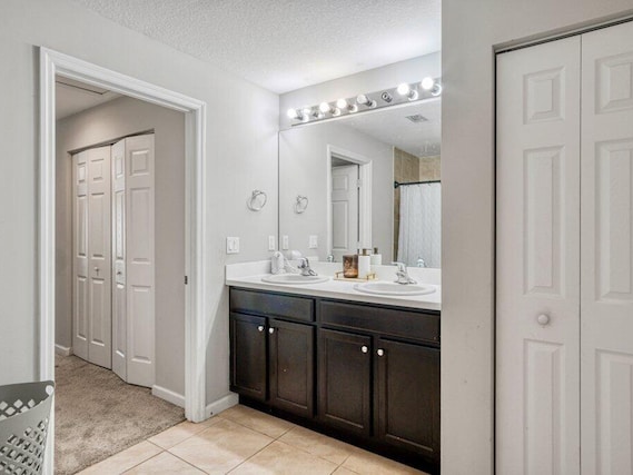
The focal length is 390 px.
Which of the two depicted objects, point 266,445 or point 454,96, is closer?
point 454,96

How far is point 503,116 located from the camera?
170 centimetres

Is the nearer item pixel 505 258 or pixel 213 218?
pixel 505 258

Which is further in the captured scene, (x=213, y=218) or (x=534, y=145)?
(x=213, y=218)

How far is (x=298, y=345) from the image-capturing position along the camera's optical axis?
8.07 ft

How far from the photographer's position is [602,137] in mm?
1512

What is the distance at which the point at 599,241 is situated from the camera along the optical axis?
5.01ft

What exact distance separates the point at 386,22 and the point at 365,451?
240 cm

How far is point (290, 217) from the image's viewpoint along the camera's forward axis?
3.24 metres

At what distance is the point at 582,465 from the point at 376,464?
98 centimetres

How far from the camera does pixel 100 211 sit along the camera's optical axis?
12.0ft

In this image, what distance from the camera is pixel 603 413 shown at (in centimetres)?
152

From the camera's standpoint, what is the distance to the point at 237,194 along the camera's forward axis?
2892 millimetres

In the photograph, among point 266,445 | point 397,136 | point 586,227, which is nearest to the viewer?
point 586,227

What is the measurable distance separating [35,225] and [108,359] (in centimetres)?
217

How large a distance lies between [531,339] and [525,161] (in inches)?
29.7

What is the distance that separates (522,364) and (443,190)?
0.82 m

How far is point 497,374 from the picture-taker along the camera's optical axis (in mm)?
1717

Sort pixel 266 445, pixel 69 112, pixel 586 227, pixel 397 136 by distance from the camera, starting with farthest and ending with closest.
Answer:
pixel 69 112 > pixel 397 136 > pixel 266 445 > pixel 586 227

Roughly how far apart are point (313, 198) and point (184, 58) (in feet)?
4.41

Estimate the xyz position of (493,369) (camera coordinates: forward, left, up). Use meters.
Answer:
(1.71, -0.78, -0.58)

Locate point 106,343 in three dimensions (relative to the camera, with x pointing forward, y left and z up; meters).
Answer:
(3.56, 1.92, -0.97)

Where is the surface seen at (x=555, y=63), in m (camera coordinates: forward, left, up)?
(1.60, -0.98, 0.71)
